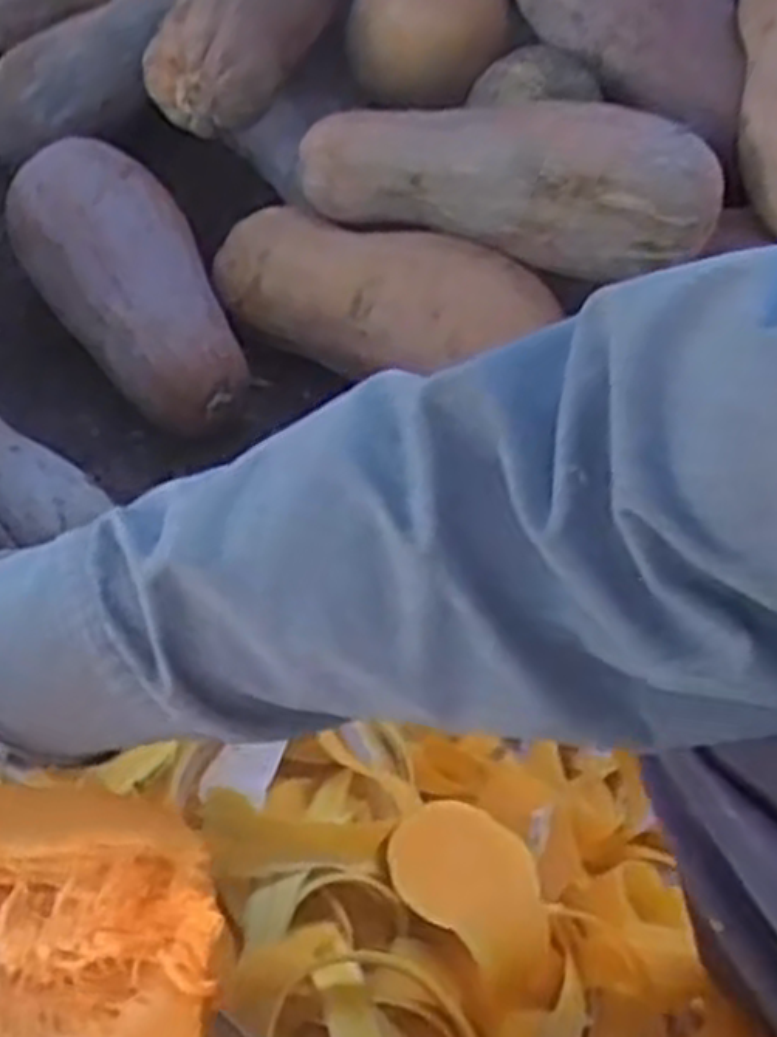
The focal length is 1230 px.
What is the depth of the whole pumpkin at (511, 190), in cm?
107.1
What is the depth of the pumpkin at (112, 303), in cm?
116.5
